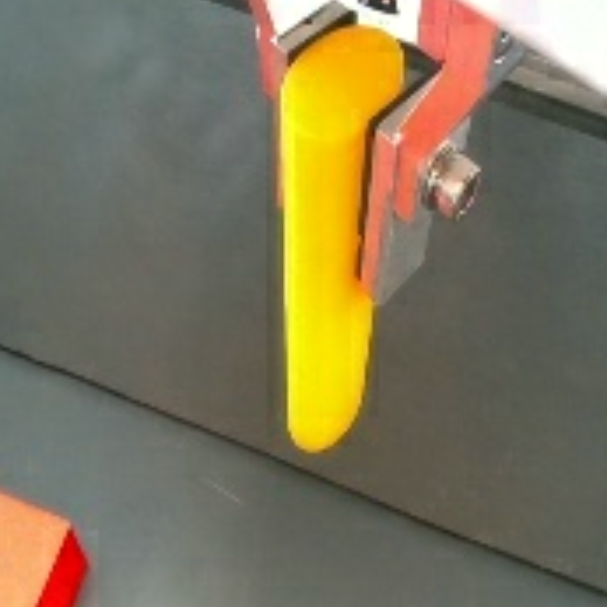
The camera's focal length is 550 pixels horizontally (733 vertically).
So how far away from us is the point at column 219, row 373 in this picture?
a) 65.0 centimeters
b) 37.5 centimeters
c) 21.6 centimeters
b
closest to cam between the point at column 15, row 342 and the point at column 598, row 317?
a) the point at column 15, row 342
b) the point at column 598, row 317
b
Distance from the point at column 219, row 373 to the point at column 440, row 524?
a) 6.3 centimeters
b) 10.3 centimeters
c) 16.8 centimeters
c
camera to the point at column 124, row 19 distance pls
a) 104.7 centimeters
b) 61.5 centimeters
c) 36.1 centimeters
c
